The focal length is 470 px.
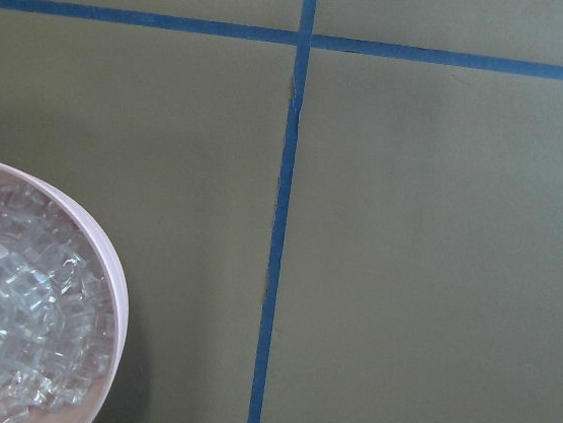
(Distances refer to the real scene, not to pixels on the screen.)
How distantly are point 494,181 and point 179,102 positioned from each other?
0.821ft

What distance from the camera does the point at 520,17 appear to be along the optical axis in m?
0.354

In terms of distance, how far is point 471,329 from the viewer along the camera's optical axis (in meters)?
0.369

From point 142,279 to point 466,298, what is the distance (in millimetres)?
255

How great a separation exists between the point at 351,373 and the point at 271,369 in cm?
6.4

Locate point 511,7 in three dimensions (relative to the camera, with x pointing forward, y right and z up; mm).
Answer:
(353, 175, 154)

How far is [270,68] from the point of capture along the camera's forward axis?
0.358m

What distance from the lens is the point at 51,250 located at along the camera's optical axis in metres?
0.313

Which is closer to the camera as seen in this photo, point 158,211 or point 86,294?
point 86,294

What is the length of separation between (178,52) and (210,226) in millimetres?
136

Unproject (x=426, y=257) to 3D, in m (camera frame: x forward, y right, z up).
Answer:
(0.366, 0.113, -0.036)

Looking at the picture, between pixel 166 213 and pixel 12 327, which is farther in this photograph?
pixel 166 213

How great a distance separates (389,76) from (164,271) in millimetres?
230

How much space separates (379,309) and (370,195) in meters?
0.090

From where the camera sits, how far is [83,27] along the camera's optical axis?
35.8cm

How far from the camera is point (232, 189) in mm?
364

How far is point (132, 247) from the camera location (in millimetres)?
367

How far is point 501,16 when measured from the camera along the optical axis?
1.160ft

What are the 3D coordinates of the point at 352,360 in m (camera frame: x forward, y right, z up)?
(0.372, 0.057, -0.118)

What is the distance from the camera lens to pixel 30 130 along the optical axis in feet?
1.190

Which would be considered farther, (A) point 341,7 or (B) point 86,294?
(A) point 341,7
